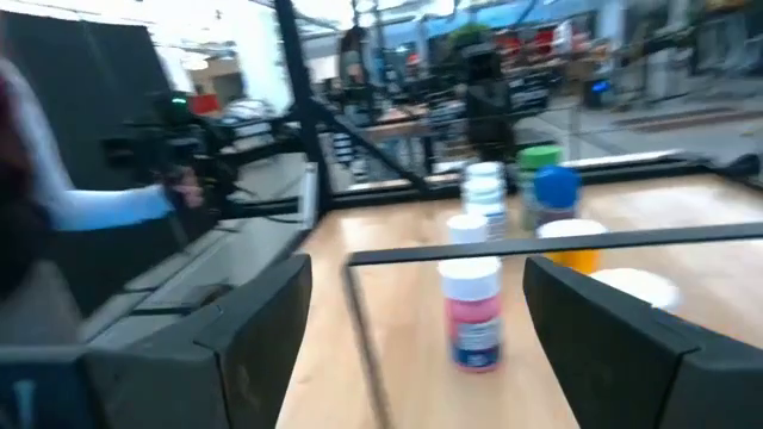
(1) What forward distance along the approach axis separates the fingertips from the pink bottle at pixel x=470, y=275?
Solution: ~5.0 inches
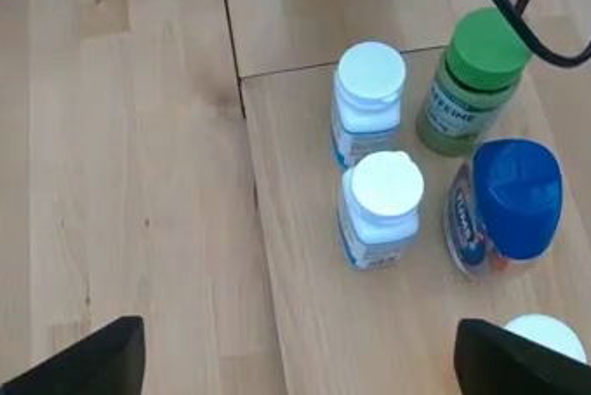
(2) What forward distance along the approach axis separates the fingertips from the green-capped bottle at pixel x=484, y=60?
Solution: ~9.2 inches
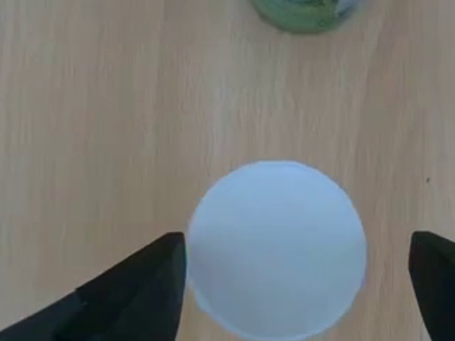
(3) What forward distance along the approach axis separates the fingertips from the white cap?
Solution: ~0.4 inches
